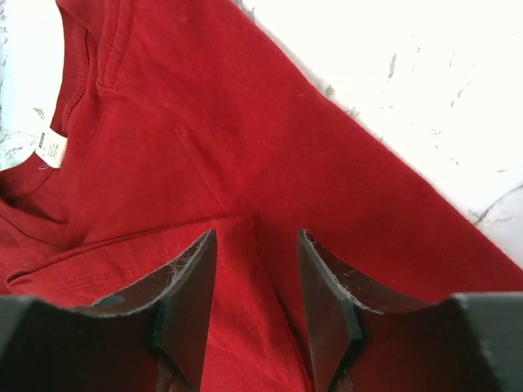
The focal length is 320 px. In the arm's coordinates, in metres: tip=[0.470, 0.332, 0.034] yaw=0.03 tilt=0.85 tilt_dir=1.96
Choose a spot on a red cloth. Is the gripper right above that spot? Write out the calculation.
Red cloth: pixel (197, 131)
Spot straight below the gripper: (267, 234)
Gap right in the picture ≈ -0.040 m
Gap up in the picture ≈ 0.054 m
Picture right, in the arm's axes = (cos(yaw), sin(yaw)) = (cos(0.03), sin(0.03)) = (1.000, 0.030)
Picture up, in the arm's axes = (-sin(yaw), cos(yaw)) = (-0.030, 1.000)
Move = gap right · picture right + gap up · picture up = -0.040 · (1.000, 0.030) + 0.054 · (-0.030, 1.000) = (-0.042, 0.053) m
New position = tip + move = (0.470, 0.332) + (-0.042, 0.053) = (0.428, 0.385) m
Length of the move = √((-0.042)² + 0.053²) = 0.068 m
Lined up (within 0.02 m)? 0.068 ≥ 0.02, so no
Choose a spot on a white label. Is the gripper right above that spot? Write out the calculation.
White label: pixel (51, 146)
Spot straight below the gripper: (267, 234)
Gap right in the picture ≈ -0.161 m
Gap up in the picture ≈ 0.051 m
Picture right, in the arm's axes = (cos(yaw), sin(yaw)) = (cos(0.03), sin(0.03)) = (1.000, 0.030)
Picture up, in the arm's axes = (-sin(yaw), cos(yaw)) = (-0.030, 1.000)
Move = gap right · picture right + gap up · picture up = -0.161 · (1.000, 0.030) + 0.051 · (-0.030, 1.000) = (-0.163, 0.046) m
New position = tip + move = (0.470, 0.332) + (-0.163, 0.046) = (0.307, 0.378) m
Length of the move = √((-0.163)² + 0.046²) = 0.169 m
Lined up (within 0.02 m)? 0.169 ≥ 0.02, so no
